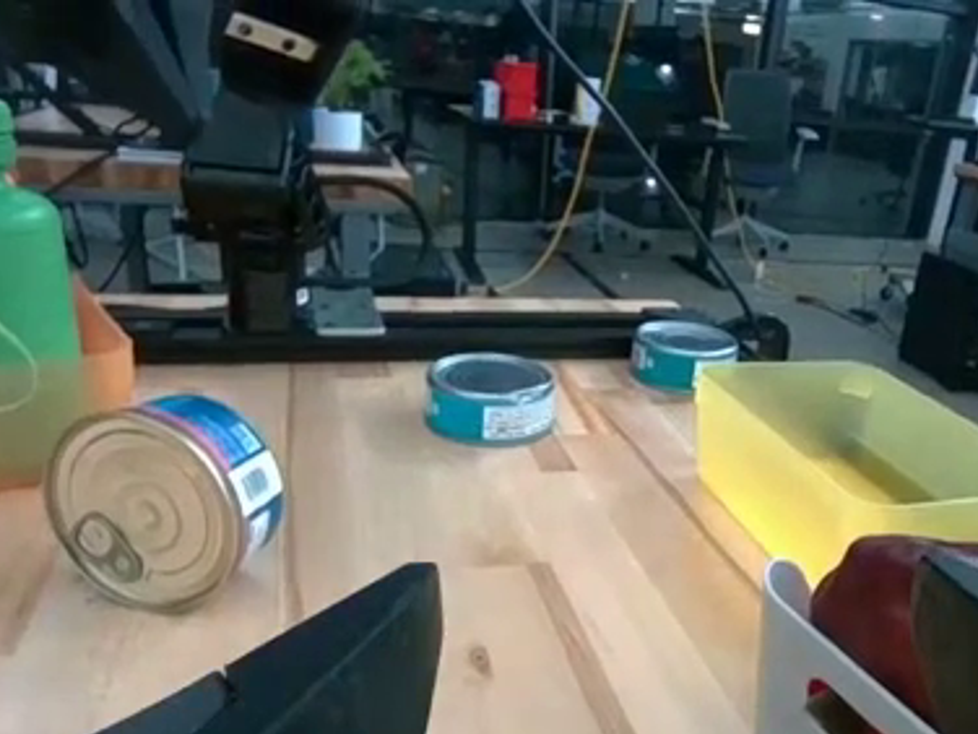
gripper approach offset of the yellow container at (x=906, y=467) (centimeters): 38.6
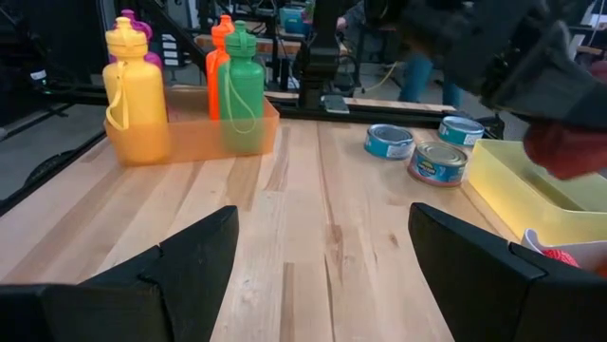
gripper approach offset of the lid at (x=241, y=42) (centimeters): 39.3
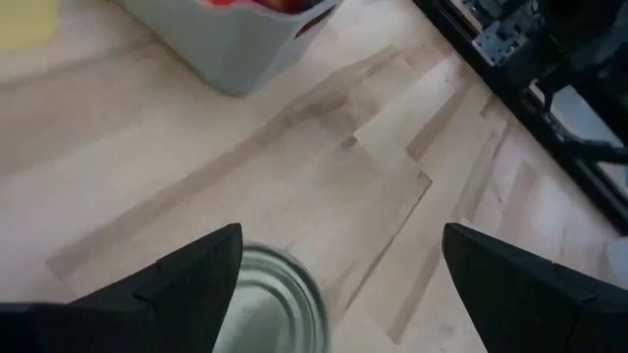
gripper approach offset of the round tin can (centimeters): 4.9
